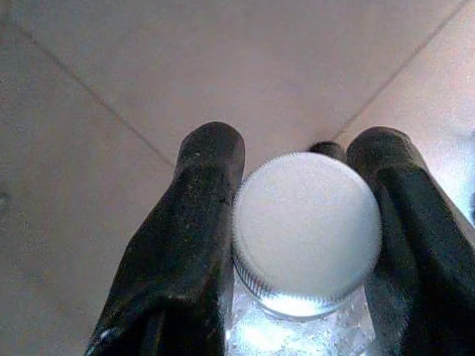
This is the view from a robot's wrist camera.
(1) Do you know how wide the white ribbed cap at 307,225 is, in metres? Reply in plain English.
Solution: A gripper closing on the white ribbed cap at 307,225 needs an opening of about 0.028 m.
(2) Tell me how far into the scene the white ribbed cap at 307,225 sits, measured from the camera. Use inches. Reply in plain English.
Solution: Along the camera's viewing axis, the white ribbed cap at 307,225 is 2.9 in out.
